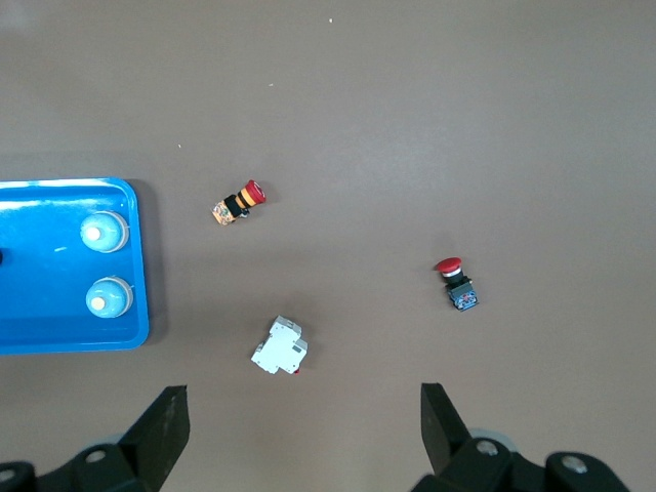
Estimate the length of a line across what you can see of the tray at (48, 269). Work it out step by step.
Physical size ≈ 26.4 cm
Edges: (67, 179), (74, 351)
Size in the image = √((74 − 67)² + (351 − 179)²) = 172 px
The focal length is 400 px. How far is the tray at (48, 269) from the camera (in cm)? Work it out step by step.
Distance from the camera = focal length × physical size ÷ size in the image = 400 × 26.4 ÷ 172 = 61.4 cm
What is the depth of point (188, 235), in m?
0.620
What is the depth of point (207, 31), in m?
0.582
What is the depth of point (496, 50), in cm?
58.7
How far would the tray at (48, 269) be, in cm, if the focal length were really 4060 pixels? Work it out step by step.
Distance from the camera = focal length × physical size ÷ size in the image = 4060 × 26.4 ÷ 172 = 623.2 cm
